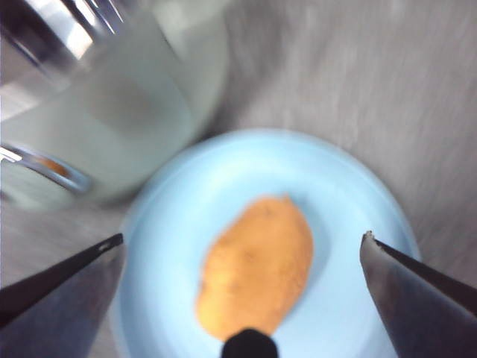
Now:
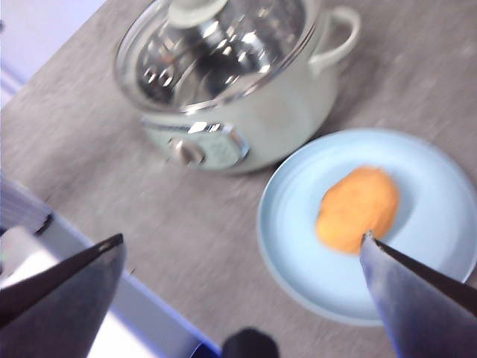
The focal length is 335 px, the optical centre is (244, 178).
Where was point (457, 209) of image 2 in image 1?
hidden
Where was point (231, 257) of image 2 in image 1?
hidden
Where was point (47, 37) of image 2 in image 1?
out of view
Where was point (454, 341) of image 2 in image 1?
on the gripper
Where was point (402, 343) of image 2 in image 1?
on the gripper
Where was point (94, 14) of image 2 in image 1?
out of view
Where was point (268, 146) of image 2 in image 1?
[120, 171]
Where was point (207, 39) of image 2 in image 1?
out of view
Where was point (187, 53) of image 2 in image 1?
out of view
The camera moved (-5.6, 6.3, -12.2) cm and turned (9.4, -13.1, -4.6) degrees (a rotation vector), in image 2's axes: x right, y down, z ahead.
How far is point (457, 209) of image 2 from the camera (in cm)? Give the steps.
In image 1: hidden, so can't triangulate
Estimated depth ≈ 31.2 cm
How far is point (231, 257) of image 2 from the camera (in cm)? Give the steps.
In image 1: hidden, so can't triangulate
Estimated depth ≈ 37.3 cm
